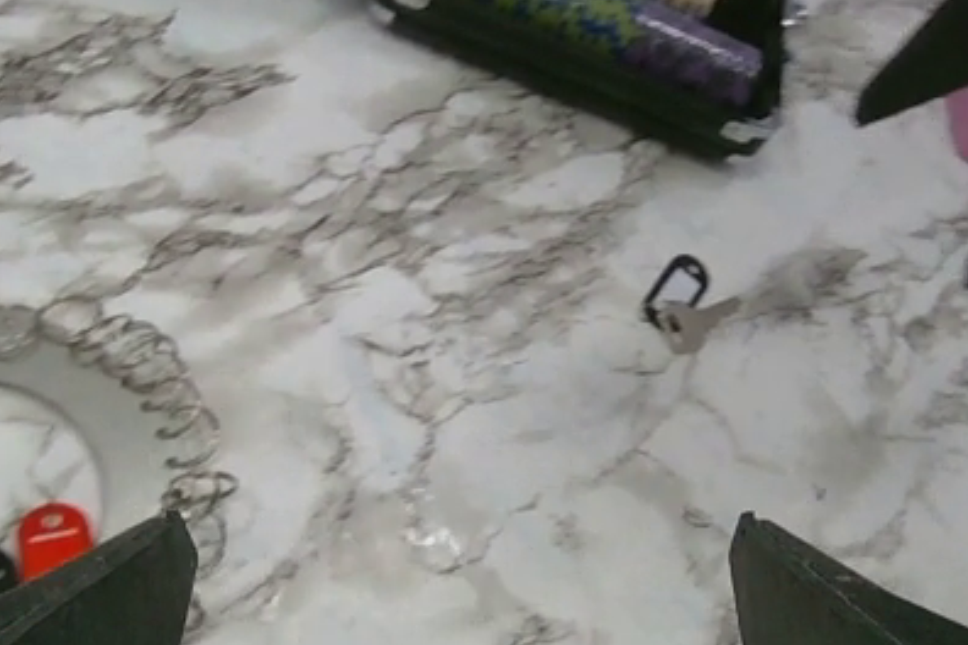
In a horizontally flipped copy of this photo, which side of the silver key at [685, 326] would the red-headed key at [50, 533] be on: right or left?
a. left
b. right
b
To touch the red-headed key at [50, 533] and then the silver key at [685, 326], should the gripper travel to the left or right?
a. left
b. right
b
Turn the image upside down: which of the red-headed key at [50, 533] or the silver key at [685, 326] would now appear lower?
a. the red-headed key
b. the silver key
b
